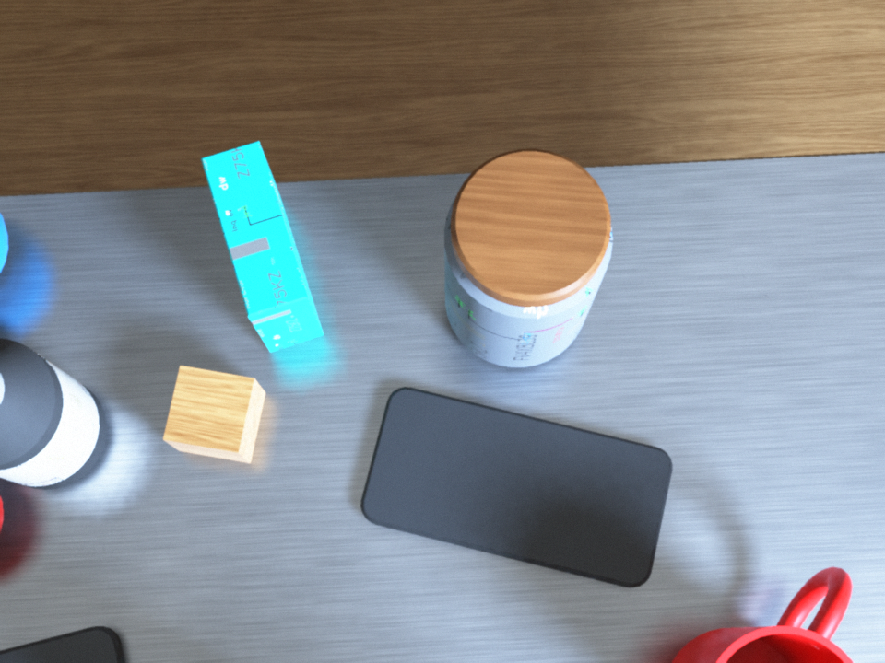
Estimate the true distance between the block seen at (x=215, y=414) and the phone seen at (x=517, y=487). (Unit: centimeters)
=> Around 15.2 cm
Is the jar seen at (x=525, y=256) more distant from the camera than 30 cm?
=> Yes
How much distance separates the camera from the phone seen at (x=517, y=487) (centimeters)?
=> Around 61.5 cm
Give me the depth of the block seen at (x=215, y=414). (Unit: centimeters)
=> Around 59.5 cm
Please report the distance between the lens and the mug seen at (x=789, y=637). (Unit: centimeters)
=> Around 53.7 cm
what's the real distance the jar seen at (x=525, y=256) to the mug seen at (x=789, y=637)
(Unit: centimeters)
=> Around 20.2 cm
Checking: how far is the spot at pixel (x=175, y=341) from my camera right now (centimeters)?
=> Around 64.2 cm
